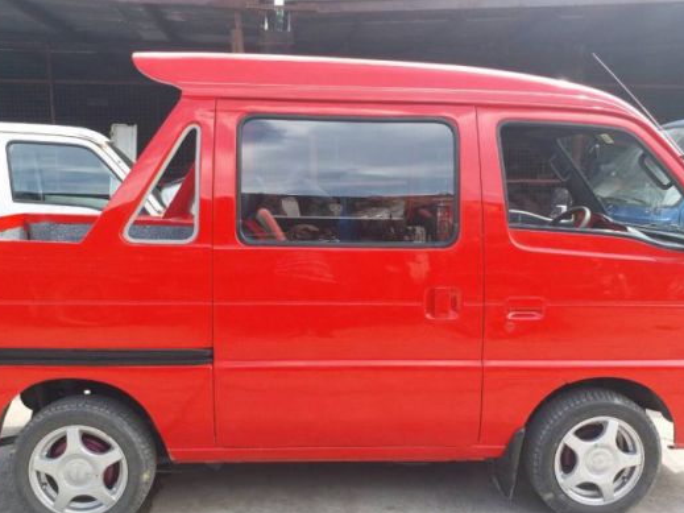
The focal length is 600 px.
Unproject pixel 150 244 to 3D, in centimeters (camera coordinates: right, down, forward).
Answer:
(-85, -5, 266)

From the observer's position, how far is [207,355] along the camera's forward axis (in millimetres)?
2727

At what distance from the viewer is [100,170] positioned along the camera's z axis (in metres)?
5.88

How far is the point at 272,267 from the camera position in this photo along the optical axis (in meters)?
2.68

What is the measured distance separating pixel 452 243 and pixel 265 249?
2.79ft

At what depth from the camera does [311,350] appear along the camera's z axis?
9.01 feet

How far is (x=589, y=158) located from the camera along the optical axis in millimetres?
4040

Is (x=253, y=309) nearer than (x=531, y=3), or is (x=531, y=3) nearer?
(x=253, y=309)

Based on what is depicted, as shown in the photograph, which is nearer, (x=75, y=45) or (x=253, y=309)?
(x=253, y=309)

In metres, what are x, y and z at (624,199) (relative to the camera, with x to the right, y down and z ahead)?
(2.08, -0.42, 4.37)

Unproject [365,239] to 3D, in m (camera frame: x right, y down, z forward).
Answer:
(0.11, -0.08, 2.78)

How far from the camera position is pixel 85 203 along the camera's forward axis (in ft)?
19.1

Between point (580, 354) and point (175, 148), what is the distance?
83.1 inches

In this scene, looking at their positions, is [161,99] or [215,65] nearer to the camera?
[215,65]

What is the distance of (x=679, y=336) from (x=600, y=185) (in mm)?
2000

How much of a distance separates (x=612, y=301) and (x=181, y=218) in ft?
7.20

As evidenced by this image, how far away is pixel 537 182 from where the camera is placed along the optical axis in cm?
386

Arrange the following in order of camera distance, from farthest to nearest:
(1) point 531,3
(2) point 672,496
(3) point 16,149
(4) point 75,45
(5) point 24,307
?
(4) point 75,45 > (1) point 531,3 > (3) point 16,149 > (2) point 672,496 > (5) point 24,307

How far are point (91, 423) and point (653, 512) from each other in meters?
2.86

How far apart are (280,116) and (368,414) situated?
1.44m

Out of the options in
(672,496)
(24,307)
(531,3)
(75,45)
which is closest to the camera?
(24,307)

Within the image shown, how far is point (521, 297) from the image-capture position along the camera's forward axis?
276cm

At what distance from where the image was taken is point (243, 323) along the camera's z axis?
271 cm
